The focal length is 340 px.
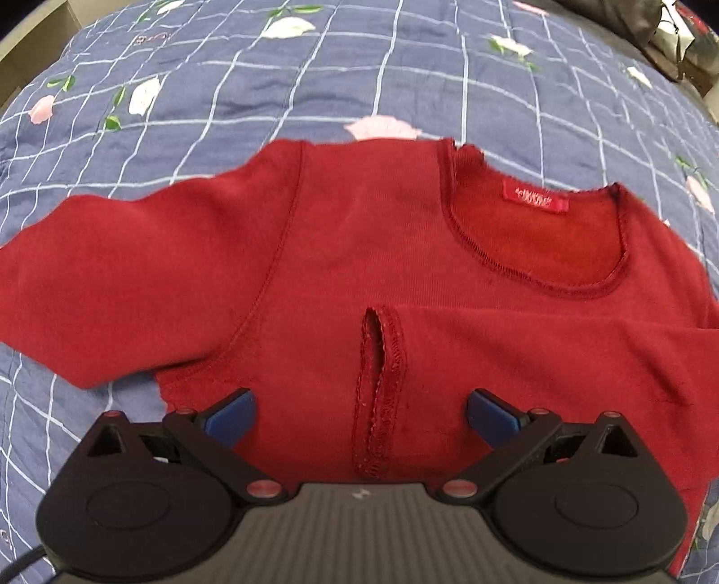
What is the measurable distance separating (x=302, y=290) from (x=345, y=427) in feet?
0.240

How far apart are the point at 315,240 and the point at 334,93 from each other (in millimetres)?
137

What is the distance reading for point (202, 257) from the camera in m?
0.174

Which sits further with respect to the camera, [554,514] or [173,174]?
[173,174]

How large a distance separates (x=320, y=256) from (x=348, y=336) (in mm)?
47

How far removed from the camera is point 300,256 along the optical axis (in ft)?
0.584

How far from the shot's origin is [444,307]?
0.171 m

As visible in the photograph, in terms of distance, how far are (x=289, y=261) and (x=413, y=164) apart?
0.098 m

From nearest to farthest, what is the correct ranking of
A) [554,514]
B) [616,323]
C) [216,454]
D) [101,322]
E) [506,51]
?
[554,514]
[216,454]
[101,322]
[616,323]
[506,51]

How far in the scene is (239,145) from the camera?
8.28 inches

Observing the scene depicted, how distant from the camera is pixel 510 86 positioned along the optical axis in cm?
22.4

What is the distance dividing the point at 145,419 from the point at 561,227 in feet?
0.974

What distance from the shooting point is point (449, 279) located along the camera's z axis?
0.591 ft

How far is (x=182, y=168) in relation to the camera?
20.6 centimetres

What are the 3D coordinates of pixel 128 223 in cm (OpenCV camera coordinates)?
(-15.5, -5.8, 17.5)

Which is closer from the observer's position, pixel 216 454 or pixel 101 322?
pixel 216 454

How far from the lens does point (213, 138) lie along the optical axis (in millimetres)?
213

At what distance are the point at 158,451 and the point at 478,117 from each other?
279 mm

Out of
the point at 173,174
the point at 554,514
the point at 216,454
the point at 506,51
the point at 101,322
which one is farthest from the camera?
the point at 506,51

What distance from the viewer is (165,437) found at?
79 mm

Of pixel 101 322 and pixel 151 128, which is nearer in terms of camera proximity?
pixel 101 322

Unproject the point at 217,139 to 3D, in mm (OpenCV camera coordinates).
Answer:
(-111, -132, 212)

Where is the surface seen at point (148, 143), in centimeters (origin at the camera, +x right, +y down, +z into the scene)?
(-18.3, -14.3, 21.3)
